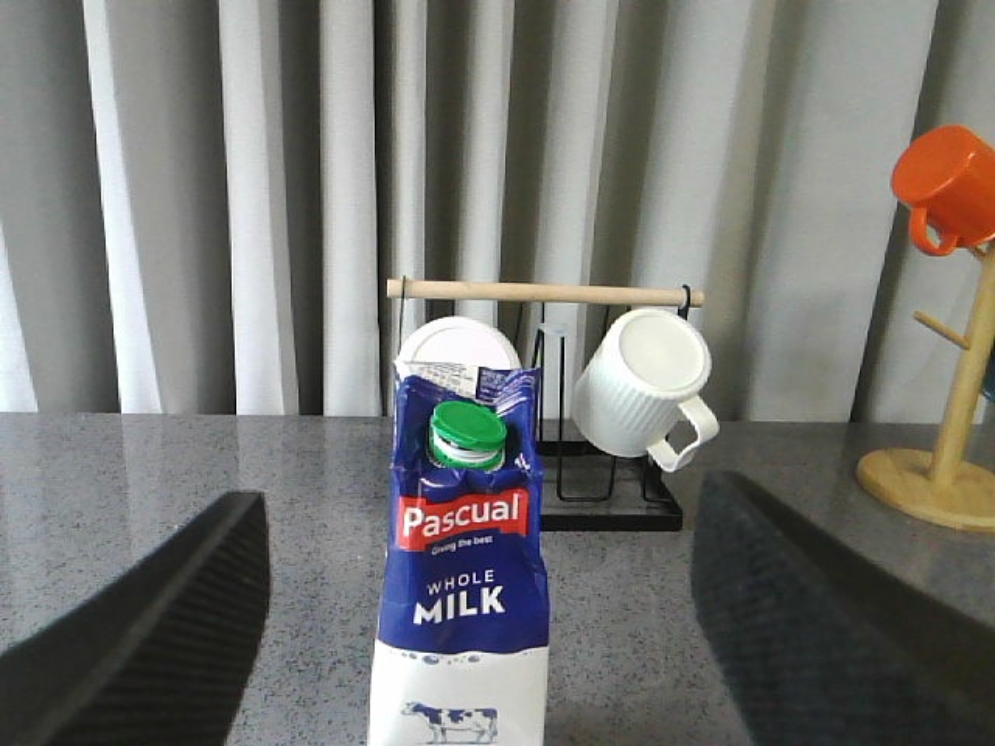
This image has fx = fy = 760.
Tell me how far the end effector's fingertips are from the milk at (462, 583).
Around 19 cm to the milk at (462, 583).
